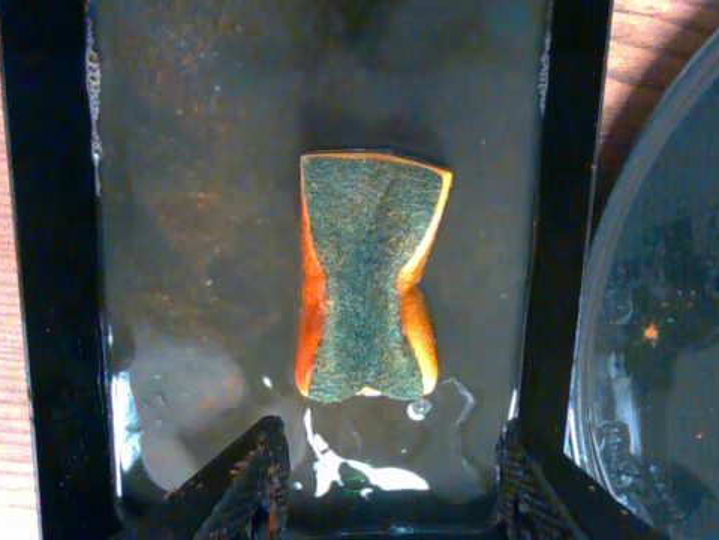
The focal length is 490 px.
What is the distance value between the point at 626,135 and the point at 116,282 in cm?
21.7

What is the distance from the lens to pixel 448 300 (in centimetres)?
20.2

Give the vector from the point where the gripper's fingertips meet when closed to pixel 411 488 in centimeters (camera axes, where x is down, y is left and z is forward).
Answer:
(6.3, -1.7, 12.0)

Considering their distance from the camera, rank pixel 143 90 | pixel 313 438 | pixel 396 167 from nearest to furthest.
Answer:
1. pixel 396 167
2. pixel 143 90
3. pixel 313 438

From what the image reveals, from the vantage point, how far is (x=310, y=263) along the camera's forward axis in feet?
0.569

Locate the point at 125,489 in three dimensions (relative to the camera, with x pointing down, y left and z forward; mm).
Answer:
(94, 99, 213)

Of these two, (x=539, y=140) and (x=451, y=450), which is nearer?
(x=539, y=140)

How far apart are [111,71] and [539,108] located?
0.164m

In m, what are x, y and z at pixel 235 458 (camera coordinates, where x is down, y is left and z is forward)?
(0.029, 0.019, 0.076)

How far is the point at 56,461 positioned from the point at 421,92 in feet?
0.621

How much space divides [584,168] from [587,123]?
0.050ft

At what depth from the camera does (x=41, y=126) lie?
163 millimetres

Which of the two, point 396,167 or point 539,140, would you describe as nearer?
point 396,167

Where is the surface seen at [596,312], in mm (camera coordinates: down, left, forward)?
(18, -101, 200)

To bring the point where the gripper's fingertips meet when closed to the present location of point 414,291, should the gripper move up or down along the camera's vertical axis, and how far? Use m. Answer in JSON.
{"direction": "up", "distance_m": 0.026}

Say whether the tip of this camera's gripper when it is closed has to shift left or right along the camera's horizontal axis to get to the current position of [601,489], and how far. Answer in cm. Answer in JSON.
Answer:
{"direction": "right", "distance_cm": 2.7}

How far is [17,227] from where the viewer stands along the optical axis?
15.5 cm

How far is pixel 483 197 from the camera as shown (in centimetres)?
19.5

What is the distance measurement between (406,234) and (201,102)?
3.71 inches

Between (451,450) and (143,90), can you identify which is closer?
(143,90)

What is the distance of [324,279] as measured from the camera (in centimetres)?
17.0

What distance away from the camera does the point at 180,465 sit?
0.212 m

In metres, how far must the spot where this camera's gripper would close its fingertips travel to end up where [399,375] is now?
0.081

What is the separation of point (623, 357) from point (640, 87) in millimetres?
115

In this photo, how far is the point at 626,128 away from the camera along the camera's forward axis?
195 mm

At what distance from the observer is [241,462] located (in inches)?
2.89

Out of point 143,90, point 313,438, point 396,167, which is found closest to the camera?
point 396,167
